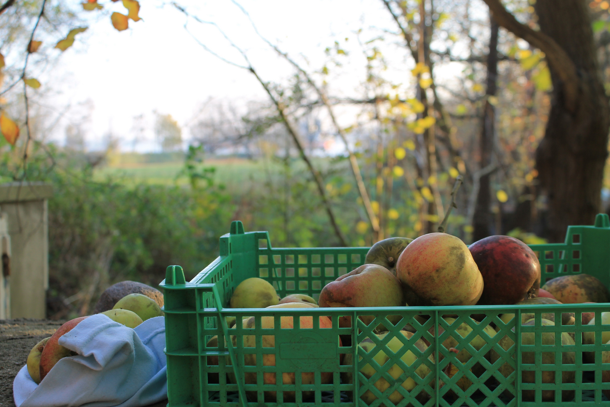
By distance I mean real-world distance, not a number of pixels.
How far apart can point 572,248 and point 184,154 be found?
5.17 m

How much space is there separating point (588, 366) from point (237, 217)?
20.0 ft

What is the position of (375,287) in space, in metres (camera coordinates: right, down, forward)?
(0.24, 0.29, 1.57)

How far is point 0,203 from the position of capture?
4230 mm

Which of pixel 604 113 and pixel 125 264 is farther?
pixel 125 264

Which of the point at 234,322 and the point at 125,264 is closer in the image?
the point at 234,322

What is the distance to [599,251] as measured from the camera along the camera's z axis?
2.16m

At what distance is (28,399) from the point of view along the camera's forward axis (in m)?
1.39

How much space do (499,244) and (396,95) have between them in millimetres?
3446

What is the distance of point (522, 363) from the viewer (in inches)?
51.0

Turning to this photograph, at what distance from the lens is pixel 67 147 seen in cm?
731

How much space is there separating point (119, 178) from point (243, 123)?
7.05 ft

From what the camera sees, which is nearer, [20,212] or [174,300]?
[174,300]

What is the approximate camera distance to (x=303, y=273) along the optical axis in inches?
248

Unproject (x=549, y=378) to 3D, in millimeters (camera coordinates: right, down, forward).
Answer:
(715, 512, 1344)

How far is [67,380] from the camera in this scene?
141 cm

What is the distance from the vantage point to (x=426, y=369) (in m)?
1.34

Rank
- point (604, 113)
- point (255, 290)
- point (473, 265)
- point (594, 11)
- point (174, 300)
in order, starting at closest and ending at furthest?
point (174, 300), point (473, 265), point (255, 290), point (604, 113), point (594, 11)

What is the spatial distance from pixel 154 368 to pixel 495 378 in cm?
114

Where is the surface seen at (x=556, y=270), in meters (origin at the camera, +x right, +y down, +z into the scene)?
(1.23, 0.32, 2.25)

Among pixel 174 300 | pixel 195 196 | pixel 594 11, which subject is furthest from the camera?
pixel 594 11

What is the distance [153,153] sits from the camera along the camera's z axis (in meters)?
8.11

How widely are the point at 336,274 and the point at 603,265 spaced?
124 centimetres
